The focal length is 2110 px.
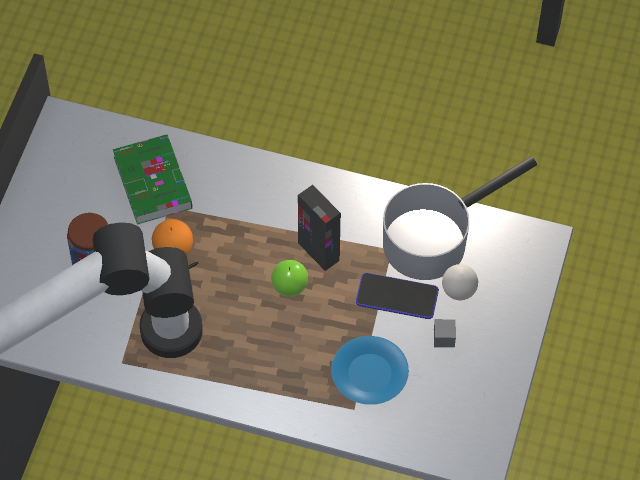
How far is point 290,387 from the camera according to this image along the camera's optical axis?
4.056m

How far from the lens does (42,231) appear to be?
13.886ft

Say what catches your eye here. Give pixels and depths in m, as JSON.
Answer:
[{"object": "phone", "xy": [397, 295], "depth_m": 4.152}, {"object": "plate", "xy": [370, 370], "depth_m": 4.071}]

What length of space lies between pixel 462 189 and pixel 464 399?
142.1 cm

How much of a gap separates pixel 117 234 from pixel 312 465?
134.0cm

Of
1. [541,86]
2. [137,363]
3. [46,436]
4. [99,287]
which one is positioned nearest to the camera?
[99,287]

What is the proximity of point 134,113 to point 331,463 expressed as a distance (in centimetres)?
112.3

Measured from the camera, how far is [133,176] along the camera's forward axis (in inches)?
167.93

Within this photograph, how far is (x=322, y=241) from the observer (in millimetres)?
4102

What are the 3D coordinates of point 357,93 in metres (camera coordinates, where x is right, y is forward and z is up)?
(0.099, 5.547, 0.385)

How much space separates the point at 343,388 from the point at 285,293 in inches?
8.94

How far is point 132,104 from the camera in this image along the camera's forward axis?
5.525 meters

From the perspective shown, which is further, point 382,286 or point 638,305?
point 638,305

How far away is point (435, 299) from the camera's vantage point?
13.607 feet

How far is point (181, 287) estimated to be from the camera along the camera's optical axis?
3903mm

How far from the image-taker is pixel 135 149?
4.299m

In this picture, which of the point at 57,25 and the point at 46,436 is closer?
the point at 46,436

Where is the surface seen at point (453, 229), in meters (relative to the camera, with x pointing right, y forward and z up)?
(0.268, 4.235, 0.021)
